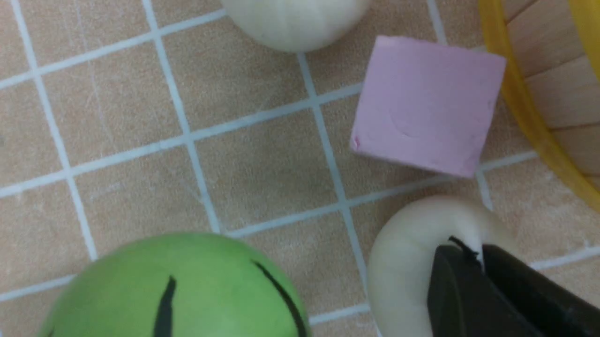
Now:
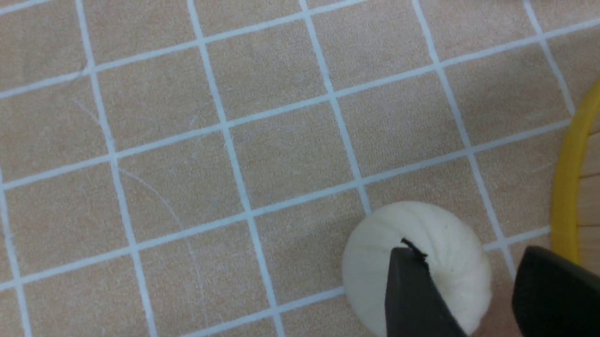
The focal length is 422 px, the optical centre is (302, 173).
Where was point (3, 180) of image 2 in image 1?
out of view
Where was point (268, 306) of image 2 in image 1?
[152, 32]
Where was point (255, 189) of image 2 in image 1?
out of view
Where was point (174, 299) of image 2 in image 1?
[54, 28]
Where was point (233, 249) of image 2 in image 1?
out of view
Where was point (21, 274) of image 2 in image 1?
out of view
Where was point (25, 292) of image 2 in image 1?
out of view
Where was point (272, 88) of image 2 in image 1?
out of view
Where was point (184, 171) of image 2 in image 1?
out of view
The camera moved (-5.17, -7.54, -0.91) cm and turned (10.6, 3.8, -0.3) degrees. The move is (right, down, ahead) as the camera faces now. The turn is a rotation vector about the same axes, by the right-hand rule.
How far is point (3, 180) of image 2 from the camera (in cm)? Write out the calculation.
Same point in image 1: out of view, so can't triangulate
Depth ≈ 17.6 cm
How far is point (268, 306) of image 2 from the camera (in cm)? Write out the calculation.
Same point in image 1: (152, 32)
Lens distortion: small
With the camera's turn undone = (152, 32) rotated by (-10.6, -3.8, 0.3) degrees = (128, 111)
Disparity in y = 111 - 306 = -195 px
Pixels from centre = 111 - 173 = -62 px
Depth = (focal length · move down - pixels from centre · move ahead) / disparity = (422 · (-7.54) - (-62) · (-0.91)) / (-195) = (-3181.88 - 56.42) / (-195) = -3238.3 / (-195) = 16.6 cm
